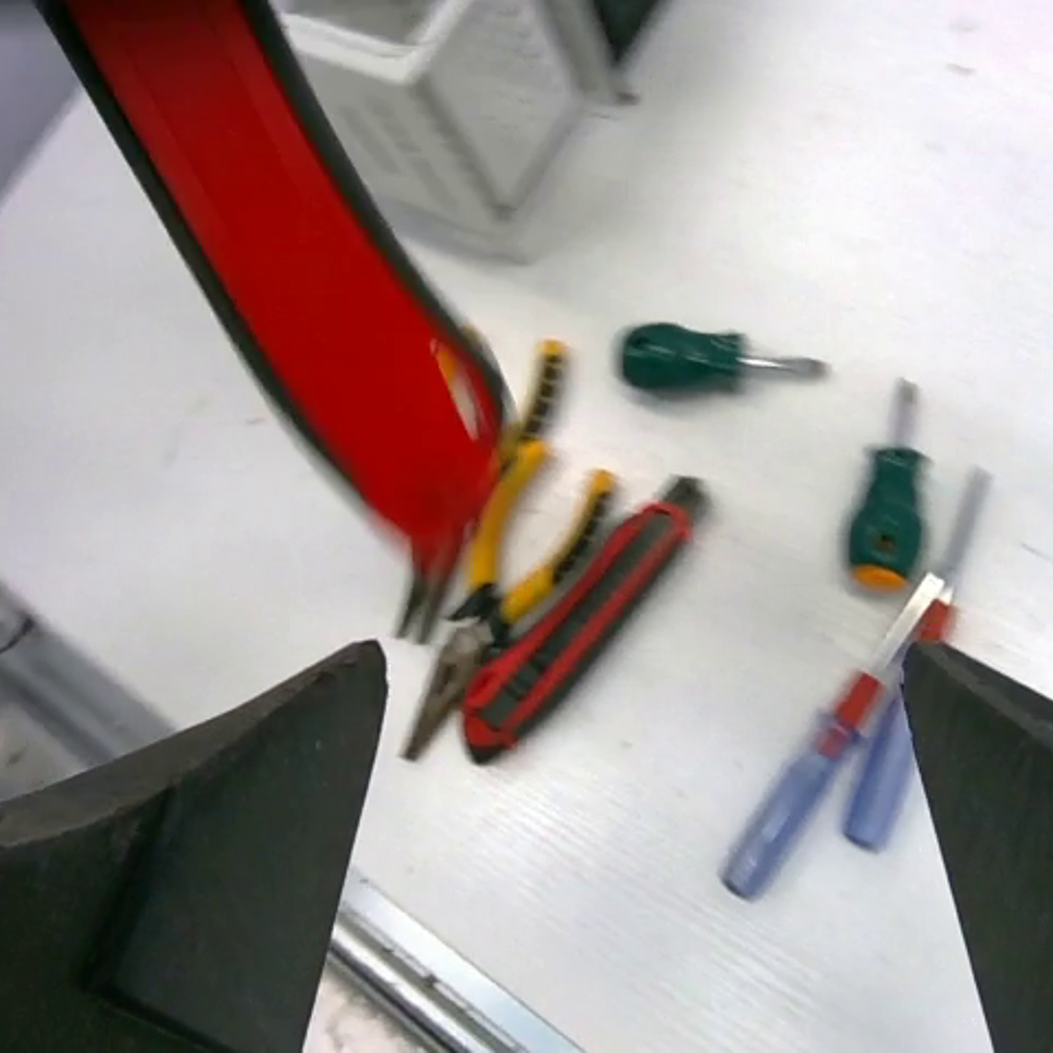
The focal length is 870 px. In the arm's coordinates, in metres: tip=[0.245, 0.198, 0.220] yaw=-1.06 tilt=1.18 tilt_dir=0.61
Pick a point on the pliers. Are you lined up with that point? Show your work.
Pliers: pixel (492, 613)
Spot straight below the gripper: (786, 759)
Error right in the image ≈ -0.130 m
Error up in the image ≈ 0.069 m
Image right, in the arm's axes = (cos(yaw), sin(yaw)) = (cos(-1.06), sin(-1.06)) = (0.489, -0.872)
Image up, in the arm's axes = (-sin(yaw), cos(yaw)) = (0.872, 0.489)
Move = error right * image right + error up * image up = -0.130 * (0.489, -0.872) + 0.069 * (0.872, 0.489) = (-0.003, 0.147) m
Target = tip + move = (0.245, 0.198) + (-0.003, 0.147) = (0.242, 0.345) m
Distance to move = sqrt((-0.003)^2 + 0.147^2) = 0.147 m
Lined up (within 0.02 m)? 0.147 >= 0.02, so no
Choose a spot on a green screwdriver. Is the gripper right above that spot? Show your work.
Green screwdriver: pixel (882, 547)
Spot straight below the gripper: (786, 759)
Error right in the image ≈ 0.047 m
Error up in the image ≈ 0.080 m
Image right, in the arm's axes = (cos(yaw), sin(yaw)) = (cos(-1.06), sin(-1.06)) = (0.489, -0.872)
Image up, in the arm's axes = (-sin(yaw), cos(yaw)) = (0.872, 0.489)
Move = error right * image right + error up * image up = 0.047 * (0.489, -0.872) + 0.080 * (0.872, 0.489) = (0.093, -0.002) m
Target = tip + move = (0.245, 0.198) + (0.093, -0.002) = (0.338, 0.196) m
Distance to move = sqrt(0.093^2 + (-0.002)^2) = 0.093 m
Lined up (within 0.02 m)? 0.093 >= 0.02, so no
